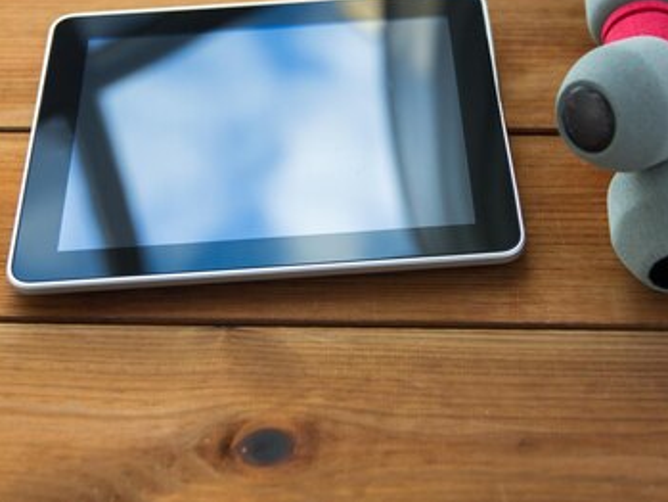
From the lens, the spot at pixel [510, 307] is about 76.3 centimeters away.
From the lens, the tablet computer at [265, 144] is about 79.8 centimeters away.
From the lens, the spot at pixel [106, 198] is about 78.2 centimeters away.
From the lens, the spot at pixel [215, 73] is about 82.8 centimeters away.
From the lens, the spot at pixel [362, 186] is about 77.9 centimeters away.
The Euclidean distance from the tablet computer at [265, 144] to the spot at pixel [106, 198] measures 8.3 centimeters.
